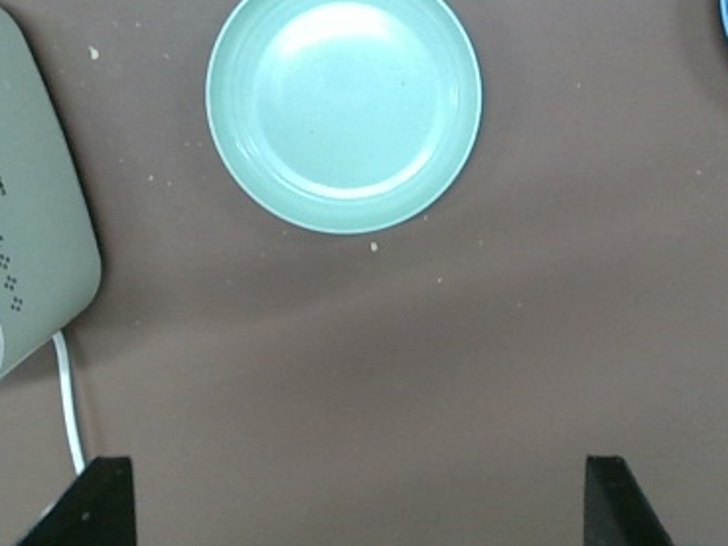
What's the along-axis gap between the gripper tips and the mint green plate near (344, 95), in inches? 16.2 in
Tell me whether the mint green plate sits left of the fingers. yep
